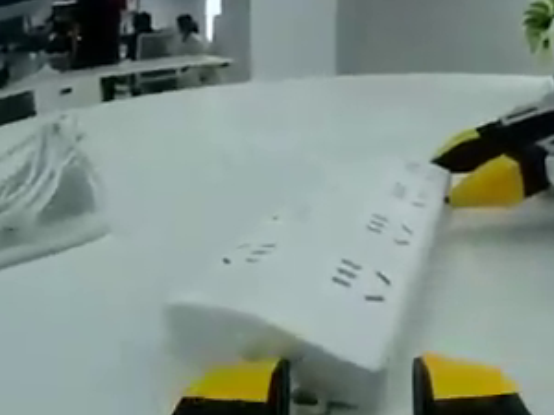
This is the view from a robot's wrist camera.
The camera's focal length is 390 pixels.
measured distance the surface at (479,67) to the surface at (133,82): 276.0 cm.
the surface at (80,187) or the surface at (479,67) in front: The surface at (80,187).
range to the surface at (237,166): 37.2 cm.
